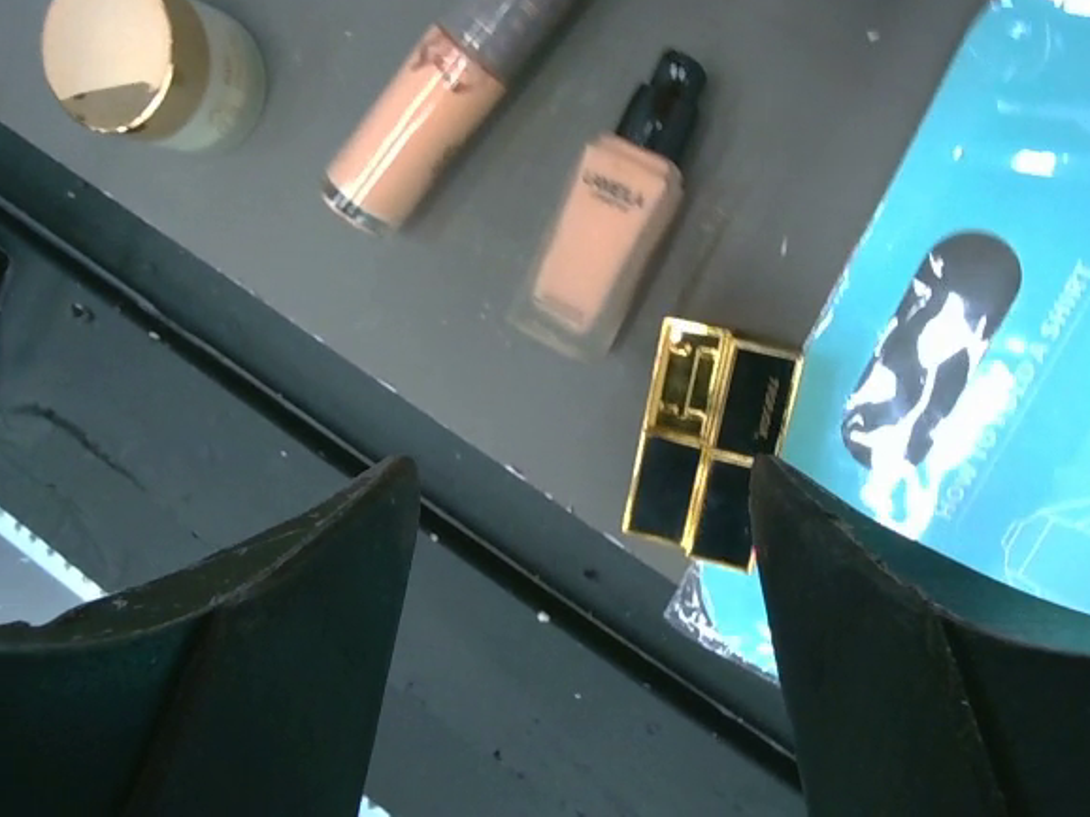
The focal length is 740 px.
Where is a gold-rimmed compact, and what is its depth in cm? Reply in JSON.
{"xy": [721, 397], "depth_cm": 23.8}
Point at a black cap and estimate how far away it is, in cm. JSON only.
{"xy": [659, 119], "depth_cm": 23.1}
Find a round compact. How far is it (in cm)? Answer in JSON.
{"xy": [146, 63], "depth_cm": 24.6}
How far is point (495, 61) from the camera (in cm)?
24.1
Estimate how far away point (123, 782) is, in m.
0.06
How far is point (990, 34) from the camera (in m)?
0.23
